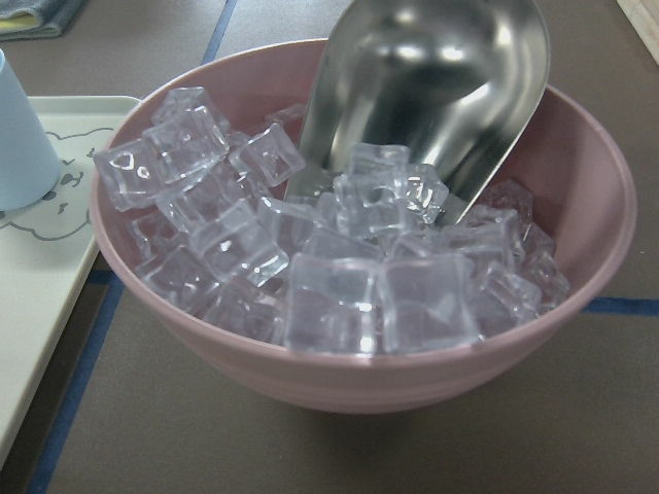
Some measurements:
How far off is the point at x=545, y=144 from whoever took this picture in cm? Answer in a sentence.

From the viewpoint of this photo, the point at x=545, y=144 is 21.0 cm away.

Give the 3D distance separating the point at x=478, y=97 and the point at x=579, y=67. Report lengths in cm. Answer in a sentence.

A straight line from the point at x=478, y=97 to the point at x=579, y=67 would be 21.5 cm long.

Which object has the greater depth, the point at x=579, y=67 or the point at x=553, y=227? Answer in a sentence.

Comparing the point at x=553, y=227 and the point at x=579, y=67, the more distant object is the point at x=579, y=67.

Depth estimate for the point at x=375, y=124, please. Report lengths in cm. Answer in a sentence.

The point at x=375, y=124 is at a depth of 21.5 cm.

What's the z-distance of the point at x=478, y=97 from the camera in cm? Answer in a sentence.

The point at x=478, y=97 sits 20.4 cm from the camera.

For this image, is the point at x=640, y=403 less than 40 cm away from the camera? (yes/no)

yes

